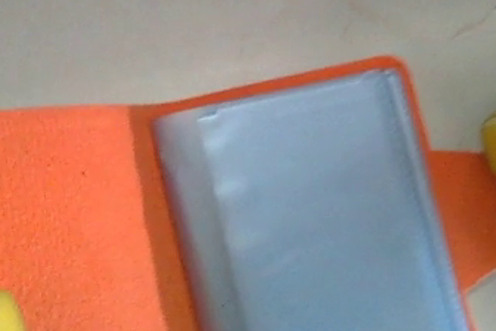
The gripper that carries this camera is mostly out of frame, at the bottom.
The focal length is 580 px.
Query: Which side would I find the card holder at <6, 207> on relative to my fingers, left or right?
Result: Left for the card holder at <6, 207>.
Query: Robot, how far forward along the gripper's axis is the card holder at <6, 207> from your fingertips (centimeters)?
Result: Approx. 4 centimeters.
